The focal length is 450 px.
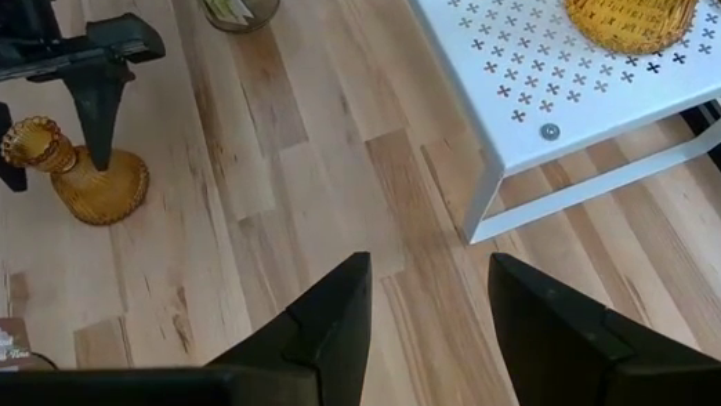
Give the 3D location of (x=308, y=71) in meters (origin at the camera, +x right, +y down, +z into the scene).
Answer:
(-0.048, -0.125, 0.430)

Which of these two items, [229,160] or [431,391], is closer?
[431,391]

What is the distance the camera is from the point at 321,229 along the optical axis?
1.231ft

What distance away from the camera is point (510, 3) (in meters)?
0.247

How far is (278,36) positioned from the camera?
0.448 metres

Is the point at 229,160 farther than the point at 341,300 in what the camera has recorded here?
Yes

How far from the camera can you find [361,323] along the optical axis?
0.289 ft

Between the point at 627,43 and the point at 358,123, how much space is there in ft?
0.759

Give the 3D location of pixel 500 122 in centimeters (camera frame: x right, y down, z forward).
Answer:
(7.1, -4.1, 22.2)

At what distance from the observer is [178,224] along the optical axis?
1.275ft

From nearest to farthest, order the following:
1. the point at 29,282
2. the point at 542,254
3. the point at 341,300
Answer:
the point at 341,300, the point at 542,254, the point at 29,282

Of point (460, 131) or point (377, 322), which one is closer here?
point (377, 322)

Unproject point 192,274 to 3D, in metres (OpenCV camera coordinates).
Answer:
(-0.134, 0.057, 0.373)

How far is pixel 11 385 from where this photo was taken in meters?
0.037

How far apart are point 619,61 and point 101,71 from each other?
0.340 metres

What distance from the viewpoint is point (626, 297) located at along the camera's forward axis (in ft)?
1.090

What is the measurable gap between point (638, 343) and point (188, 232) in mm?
372

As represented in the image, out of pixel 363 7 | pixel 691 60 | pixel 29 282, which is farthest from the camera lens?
pixel 363 7

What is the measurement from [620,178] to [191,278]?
0.365m

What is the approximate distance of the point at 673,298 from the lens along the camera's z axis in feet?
1.077

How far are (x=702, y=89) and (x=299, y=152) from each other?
0.969 feet

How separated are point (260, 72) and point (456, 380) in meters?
0.322

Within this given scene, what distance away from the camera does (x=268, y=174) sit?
39.7 cm
